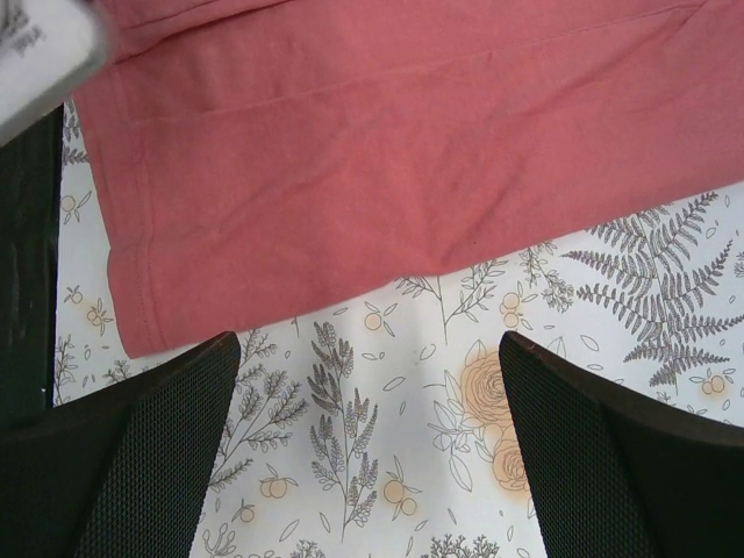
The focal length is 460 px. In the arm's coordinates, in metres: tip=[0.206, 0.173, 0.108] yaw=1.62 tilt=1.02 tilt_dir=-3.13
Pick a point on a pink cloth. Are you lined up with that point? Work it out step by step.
Pink cloth: pixel (295, 154)
Spot straight below the gripper: (358, 346)
Error right in the image ≈ -0.036 m
Error up in the image ≈ 0.106 m
Image right, in the arm's axes = (cos(yaw), sin(yaw)) = (cos(1.62), sin(1.62)) = (-0.049, 0.999)
Image up, in the arm's axes = (-sin(yaw), cos(yaw)) = (-0.999, -0.049)
Move = error right × image right + error up × image up = -0.036 × (-0.049, 0.999) + 0.106 × (-0.999, -0.049) = (-0.104, -0.041) m
New position = tip + move = (0.206, 0.173) + (-0.104, -0.041) = (0.102, 0.132) m
Distance to move = √((-0.104)² + (-0.041)²) = 0.112 m
Lined up (within 0.02 m)? 0.112 ≥ 0.02, so no
